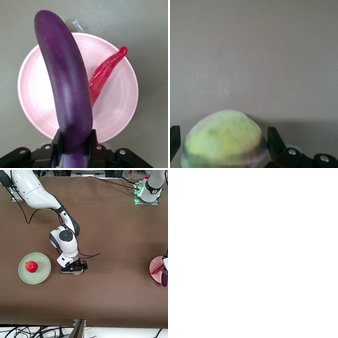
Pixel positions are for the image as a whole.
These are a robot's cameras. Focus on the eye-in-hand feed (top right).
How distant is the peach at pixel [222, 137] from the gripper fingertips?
37 mm.
